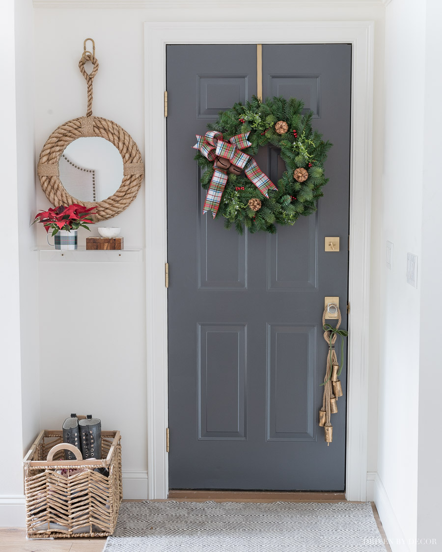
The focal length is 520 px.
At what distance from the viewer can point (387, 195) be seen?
7.29 ft

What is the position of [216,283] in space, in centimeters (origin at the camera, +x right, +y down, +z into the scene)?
(-2, 4, 242)

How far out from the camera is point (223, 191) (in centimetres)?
228

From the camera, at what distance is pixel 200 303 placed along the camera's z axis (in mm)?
2424

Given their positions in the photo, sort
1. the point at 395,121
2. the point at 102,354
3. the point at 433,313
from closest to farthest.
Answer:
the point at 433,313, the point at 395,121, the point at 102,354

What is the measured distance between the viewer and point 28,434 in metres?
2.32

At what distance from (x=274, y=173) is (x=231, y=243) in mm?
367

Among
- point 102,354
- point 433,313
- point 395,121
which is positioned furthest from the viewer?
point 102,354

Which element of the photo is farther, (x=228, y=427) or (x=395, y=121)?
(x=228, y=427)

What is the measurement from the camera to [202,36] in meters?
2.30

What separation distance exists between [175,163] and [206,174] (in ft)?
0.61

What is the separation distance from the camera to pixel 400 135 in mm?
2002

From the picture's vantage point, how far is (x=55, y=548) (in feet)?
7.00

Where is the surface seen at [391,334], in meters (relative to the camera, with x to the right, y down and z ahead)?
(0.71, 0.24, 2.16)

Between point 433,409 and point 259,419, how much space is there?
0.90m

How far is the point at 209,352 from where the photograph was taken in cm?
244

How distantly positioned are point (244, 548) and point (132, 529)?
494 mm

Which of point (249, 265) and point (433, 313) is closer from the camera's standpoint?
point (433, 313)

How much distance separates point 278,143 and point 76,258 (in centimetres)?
102

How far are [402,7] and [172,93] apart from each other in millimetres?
995

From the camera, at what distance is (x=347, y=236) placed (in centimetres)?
238

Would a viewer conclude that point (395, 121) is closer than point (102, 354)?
Yes

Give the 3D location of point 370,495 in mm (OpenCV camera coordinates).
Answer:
(700, 1030, 2441)
